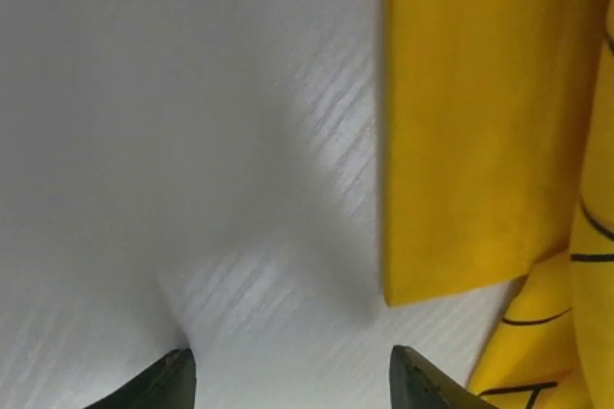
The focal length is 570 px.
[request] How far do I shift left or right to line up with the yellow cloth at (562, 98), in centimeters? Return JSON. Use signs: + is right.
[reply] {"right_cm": 6.0}
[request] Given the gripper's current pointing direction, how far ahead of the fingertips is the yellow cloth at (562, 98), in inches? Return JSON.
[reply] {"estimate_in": 1.2}
